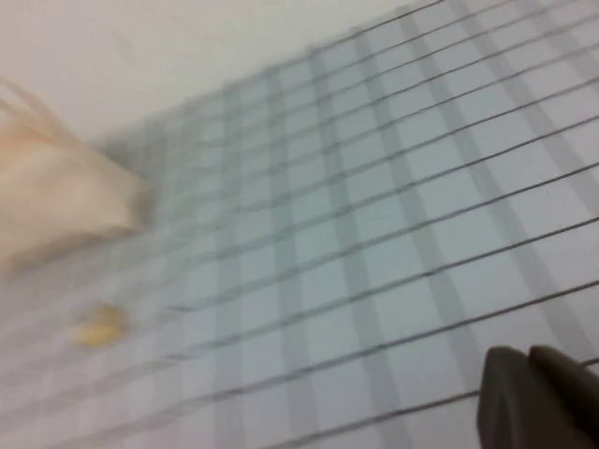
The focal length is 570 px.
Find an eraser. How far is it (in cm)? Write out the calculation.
Location: (102, 325)
Opposite edges: (83, 345), (122, 309)
Size in pixels = sqrt((122 - 83)**2 + (345 - 309)**2) = 53 px
Actual size ~ 4.2 cm
Distance = focal length * actual size / size in pixels = 570 * 4.2 / 53 = 45.2 cm
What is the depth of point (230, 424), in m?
0.36
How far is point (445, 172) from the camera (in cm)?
40.8
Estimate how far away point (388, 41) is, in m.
0.56
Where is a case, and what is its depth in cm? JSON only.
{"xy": [51, 196], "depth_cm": 51.8}
